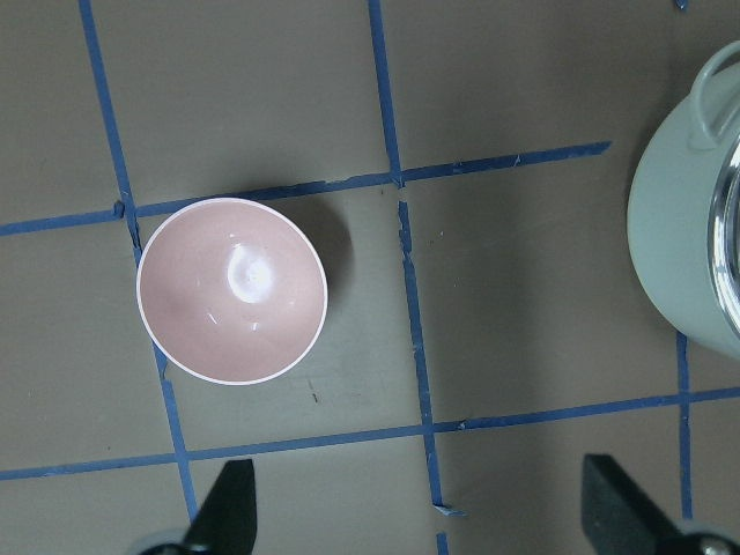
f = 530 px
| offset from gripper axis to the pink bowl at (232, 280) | 137mm left; 23mm up |
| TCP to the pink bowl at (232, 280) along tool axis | 319mm |
